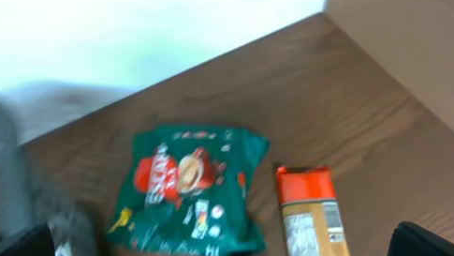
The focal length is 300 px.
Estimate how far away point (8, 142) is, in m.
0.26
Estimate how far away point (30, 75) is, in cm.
49.1
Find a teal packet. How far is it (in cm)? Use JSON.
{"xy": [180, 214], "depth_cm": 42.5}
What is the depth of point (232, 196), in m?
0.43
